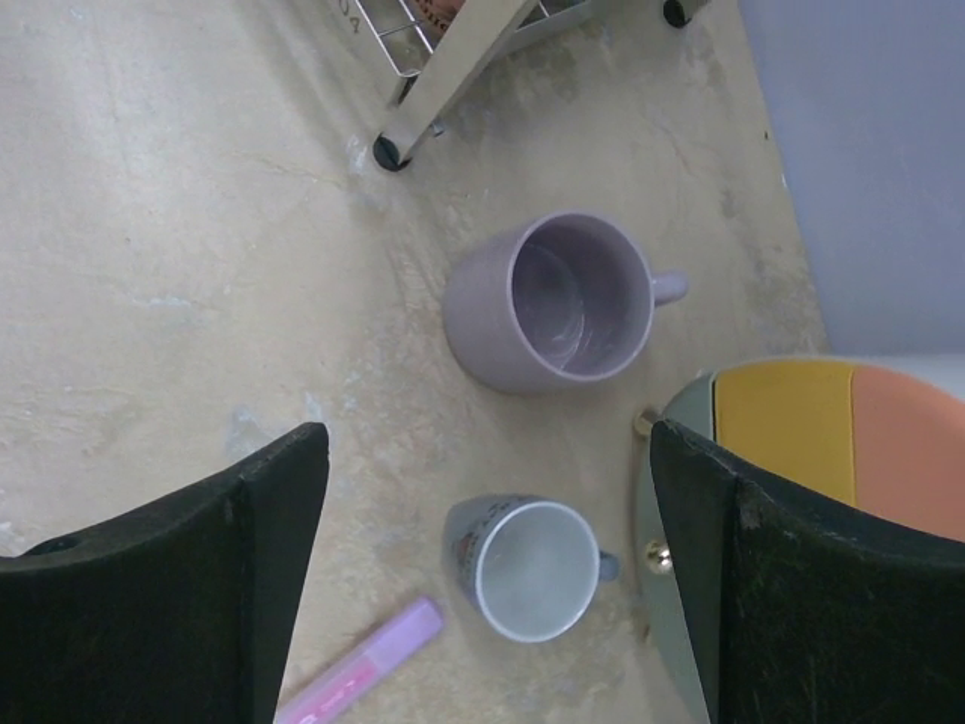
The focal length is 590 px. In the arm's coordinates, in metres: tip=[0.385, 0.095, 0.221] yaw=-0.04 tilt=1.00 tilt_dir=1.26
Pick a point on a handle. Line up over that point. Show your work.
Handle: at (671, 285)
Spot straight below the gripper: (353, 414)
Offset right in the image: about 0.170 m
Offset up in the image: about 0.074 m
Image right, in the arm's axes = (cos(yaw), sin(yaw)) = (cos(-0.04), sin(-0.04)) = (0.999, -0.040)
Image up, in the arm's axes = (-sin(yaw), cos(yaw)) = (0.040, 0.999)
Move = offset right * image right + offset up * image up = 0.170 * (0.999, -0.040) + 0.074 * (0.040, 0.999) = (0.173, 0.067) m
Goal = tip + move = (0.385, 0.095) + (0.173, 0.067) = (0.558, 0.162) m
Length of the move = sqrt(0.173^2 + 0.067^2) = 0.186 m
Lined up already (within 0.02 m)? 0.186 >= 0.02, so no
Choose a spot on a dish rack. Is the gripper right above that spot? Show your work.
Dish rack: at (444, 59)
Spot straight below the gripper: (353, 414)
Offset right in the image: about 0.020 m
Offset up in the image: about 0.157 m
Image right, in the arm's axes = (cos(yaw), sin(yaw)) = (cos(-0.04), sin(-0.04)) = (0.999, -0.040)
Image up, in the arm's axes = (-sin(yaw), cos(yaw)) = (0.040, 0.999)
Move = offset right * image right + offset up * image up = 0.020 * (0.999, -0.040) + 0.157 * (0.040, 0.999) = (0.026, 0.156) m
Goal = tip + move = (0.385, 0.095) + (0.026, 0.156) = (0.411, 0.251) m
Length of the move = sqrt(0.026^2 + 0.156^2) = 0.158 m
Lined up (within 0.02 m)? 0.158 >= 0.02, so no
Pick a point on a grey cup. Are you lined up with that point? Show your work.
Grey cup: at (548, 308)
Spot straight below the gripper: (353, 414)
Offset right in the image: about 0.125 m
Offset up in the image: about 0.068 m
Image right, in the arm's axes = (cos(yaw), sin(yaw)) = (cos(-0.04), sin(-0.04)) = (0.999, -0.040)
Image up, in the arm's axes = (-sin(yaw), cos(yaw)) = (0.040, 0.999)
Move = offset right * image right + offset up * image up = 0.125 * (0.999, -0.040) + 0.068 * (0.040, 0.999) = (0.128, 0.063) m
Goal = tip + move = (0.385, 0.095) + (0.128, 0.063) = (0.513, 0.158) m
Length of the move = sqrt(0.128^2 + 0.063^2) = 0.143 m
Lined up (within 0.02 m)? 0.143 >= 0.02, so no
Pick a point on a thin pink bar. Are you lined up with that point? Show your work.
Thin pink bar: at (347, 682)
Spot straight below the gripper: (353, 414)
Offset right in the image: about -0.005 m
Offset up in the image: about -0.147 m
Image right, in the arm's axes = (cos(yaw), sin(yaw)) = (cos(-0.04), sin(-0.04)) = (0.999, -0.040)
Image up, in the arm's axes = (-sin(yaw), cos(yaw)) = (0.040, 0.999)
Move = offset right * image right + offset up * image up = -0.005 * (0.999, -0.040) + (-0.147) * (0.040, 0.999) = (-0.011, -0.147) m
Goal = tip + move = (0.385, 0.095) + (-0.011, -0.147) = (0.374, -0.052) m
Length of the move = sqrt((-0.011)^2 + (-0.147)^2) = 0.147 m
Lined up (within 0.02 m)? 0.147 >= 0.02, so no
